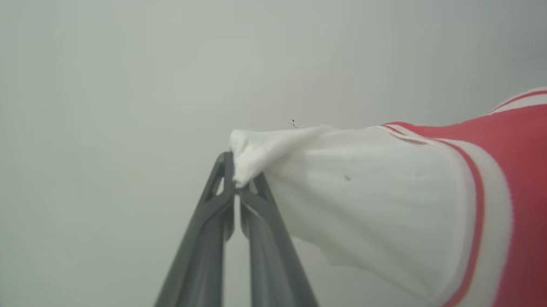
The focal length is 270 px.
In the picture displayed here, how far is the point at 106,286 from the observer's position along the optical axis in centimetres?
54.0

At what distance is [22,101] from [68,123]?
9.2 cm

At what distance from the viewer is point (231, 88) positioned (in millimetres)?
490

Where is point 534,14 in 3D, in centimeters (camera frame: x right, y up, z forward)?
(53.1, 28.3, 53.6)

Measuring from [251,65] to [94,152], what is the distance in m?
0.348

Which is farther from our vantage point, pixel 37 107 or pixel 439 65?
pixel 439 65

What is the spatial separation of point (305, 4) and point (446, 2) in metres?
0.275

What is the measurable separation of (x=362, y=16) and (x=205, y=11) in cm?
29.3

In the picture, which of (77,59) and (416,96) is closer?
(77,59)

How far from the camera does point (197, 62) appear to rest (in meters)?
0.476

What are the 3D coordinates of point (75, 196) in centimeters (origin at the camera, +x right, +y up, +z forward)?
(-41.3, -9.1, 51.8)

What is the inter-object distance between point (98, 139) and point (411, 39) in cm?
63.1

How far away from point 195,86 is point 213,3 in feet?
0.508

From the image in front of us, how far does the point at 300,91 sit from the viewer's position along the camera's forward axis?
0.502m

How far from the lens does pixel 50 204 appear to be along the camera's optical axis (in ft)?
1.674

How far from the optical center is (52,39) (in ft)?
1.410

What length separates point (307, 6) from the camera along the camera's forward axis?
0.481 m

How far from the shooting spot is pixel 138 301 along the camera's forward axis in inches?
21.56

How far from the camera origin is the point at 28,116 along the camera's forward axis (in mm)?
442

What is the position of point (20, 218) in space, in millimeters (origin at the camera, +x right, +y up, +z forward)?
(-533, -140, 505)

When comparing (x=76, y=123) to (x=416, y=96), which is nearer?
(x=76, y=123)
